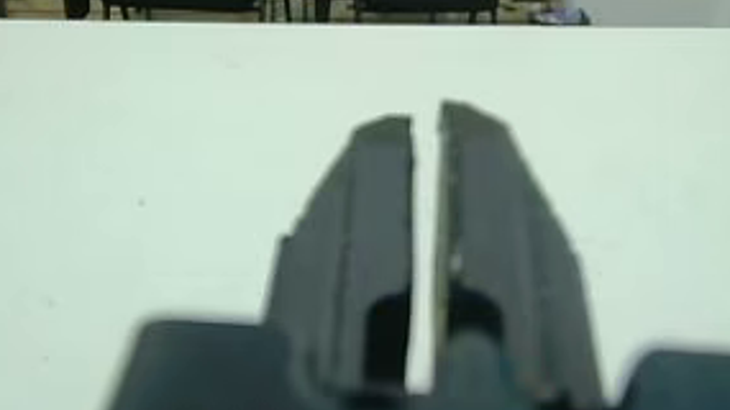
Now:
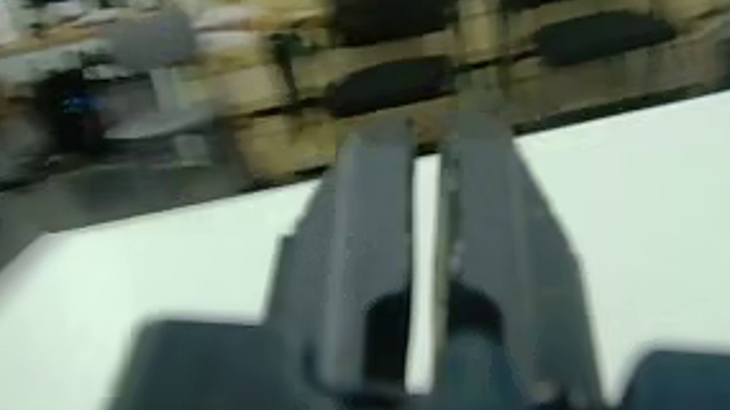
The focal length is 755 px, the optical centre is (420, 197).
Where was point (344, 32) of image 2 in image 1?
out of view
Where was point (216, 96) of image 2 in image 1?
out of view
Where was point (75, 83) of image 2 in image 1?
out of view
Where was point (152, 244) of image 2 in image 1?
out of view
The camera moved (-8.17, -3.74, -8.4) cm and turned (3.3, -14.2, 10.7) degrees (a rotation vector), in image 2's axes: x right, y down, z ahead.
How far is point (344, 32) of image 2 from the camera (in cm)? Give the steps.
Match in image 1: out of view, so can't triangulate
Depth by eye ≈ 243.6 cm
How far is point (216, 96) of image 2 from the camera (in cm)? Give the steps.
Match in image 1: out of view, so can't triangulate
Depth by eye ≈ 261.4 cm
